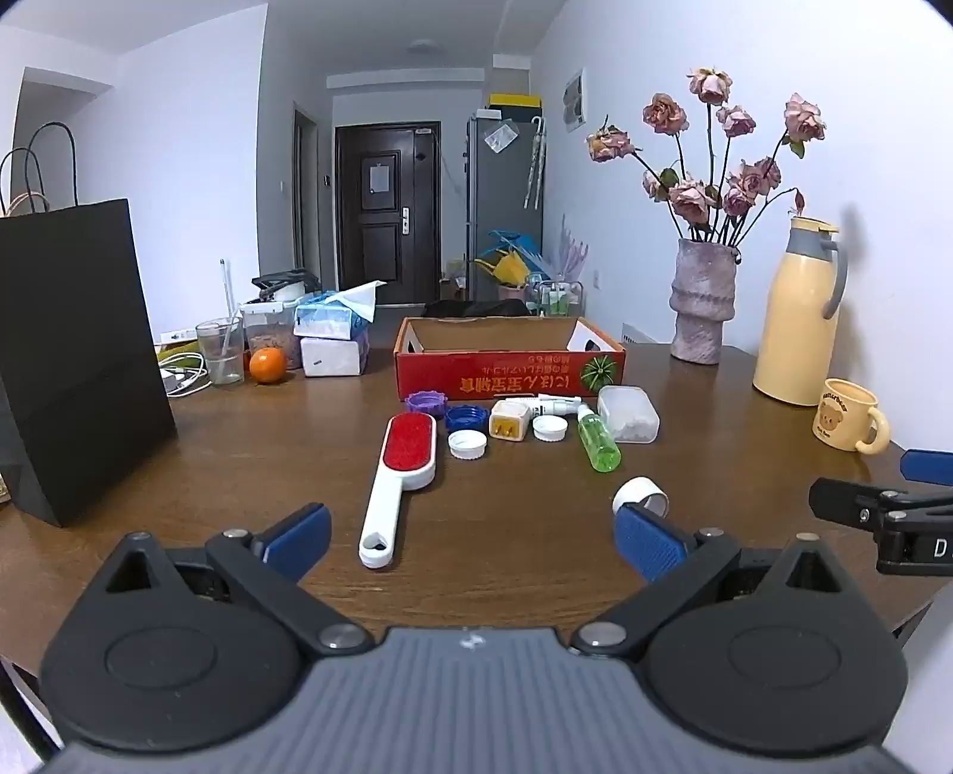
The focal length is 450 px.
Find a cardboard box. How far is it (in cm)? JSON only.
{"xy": [475, 358], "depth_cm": 60.8}
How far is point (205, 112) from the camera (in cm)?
216.8
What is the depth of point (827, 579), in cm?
6.5
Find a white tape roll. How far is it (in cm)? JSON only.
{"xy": [640, 490], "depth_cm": 35.2}
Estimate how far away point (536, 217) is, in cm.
319.1
